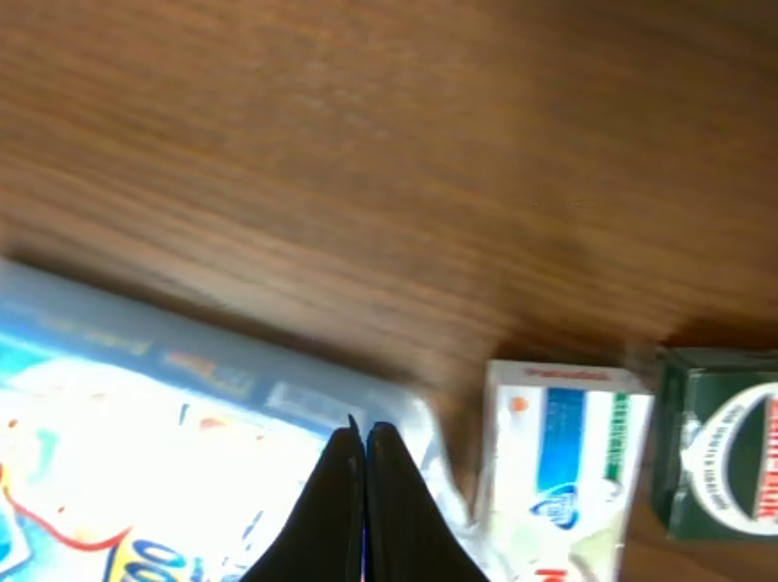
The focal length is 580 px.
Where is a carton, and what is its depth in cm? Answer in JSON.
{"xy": [766, 413], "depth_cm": 19.1}
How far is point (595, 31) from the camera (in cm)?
19.8
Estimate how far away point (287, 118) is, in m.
0.211
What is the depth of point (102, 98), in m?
0.215
